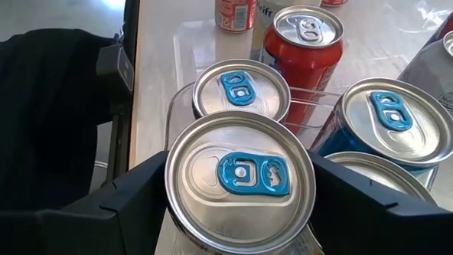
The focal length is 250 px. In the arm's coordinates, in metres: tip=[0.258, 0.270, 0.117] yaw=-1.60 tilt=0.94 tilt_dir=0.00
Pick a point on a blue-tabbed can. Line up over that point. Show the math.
Blue-tabbed can: pixel (239, 174)
Spot straight below the gripper: (237, 159)
Error right in the picture ≈ -0.001 m
Error up in the picture ≈ -0.014 m
Picture right, in the arm's axes = (cos(yaw), sin(yaw)) = (cos(-1.60), sin(-1.60)) = (-0.029, -1.000)
Picture up, in the arm's axes = (-sin(yaw), cos(yaw)) = (1.000, -0.029)
Move = error right · picture right + error up · picture up = -0.001 · (-0.029, -1.000) + (-0.014) · (1.000, -0.029) = (-0.014, 0.001) m
New position = tip + move = (0.258, 0.270) + (-0.014, 0.001) = (0.244, 0.271) m
Length of the move = √((-0.014)² + 0.001²) = 0.014 m
Lined up already (within 0.02 m)? 0.014 < 0.02, so yes
